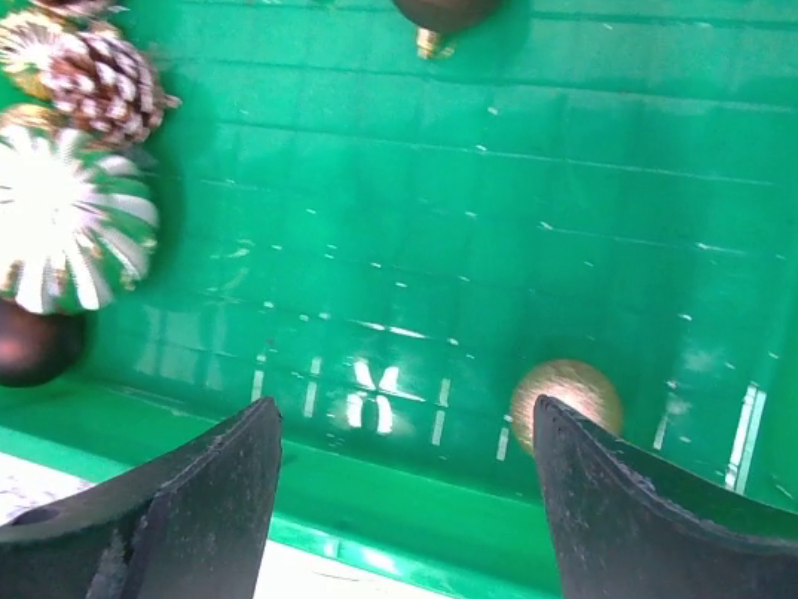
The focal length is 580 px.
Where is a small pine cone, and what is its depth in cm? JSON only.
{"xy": [101, 81], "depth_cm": 23.1}
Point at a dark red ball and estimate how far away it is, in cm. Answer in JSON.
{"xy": [445, 5], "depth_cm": 19.5}
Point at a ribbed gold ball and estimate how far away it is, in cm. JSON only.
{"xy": [571, 381], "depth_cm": 19.3}
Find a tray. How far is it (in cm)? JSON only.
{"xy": [627, 185], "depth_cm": 21.2}
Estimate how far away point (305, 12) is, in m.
0.242
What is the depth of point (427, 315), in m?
0.237
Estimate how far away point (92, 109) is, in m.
0.232
